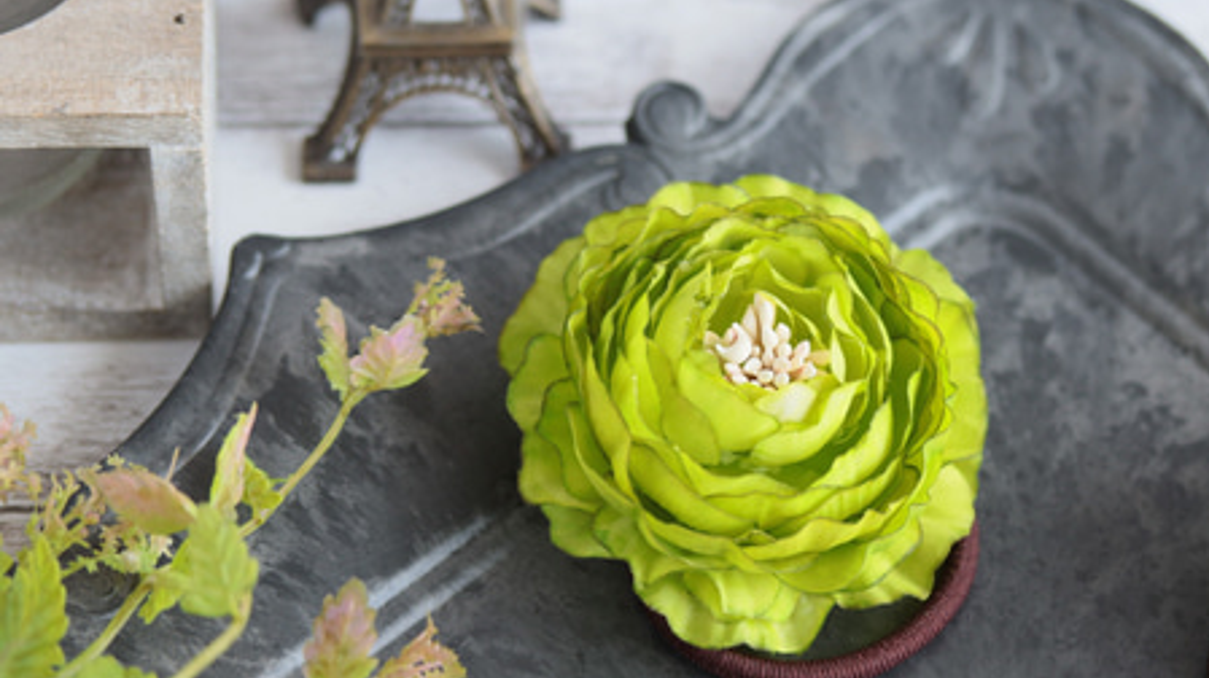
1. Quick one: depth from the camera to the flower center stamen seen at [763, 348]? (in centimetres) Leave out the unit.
31.9
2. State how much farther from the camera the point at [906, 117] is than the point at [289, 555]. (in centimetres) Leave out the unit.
5.5
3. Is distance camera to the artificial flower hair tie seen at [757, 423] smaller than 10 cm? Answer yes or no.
No.
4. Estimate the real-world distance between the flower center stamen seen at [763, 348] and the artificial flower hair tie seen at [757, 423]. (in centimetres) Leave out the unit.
1.3
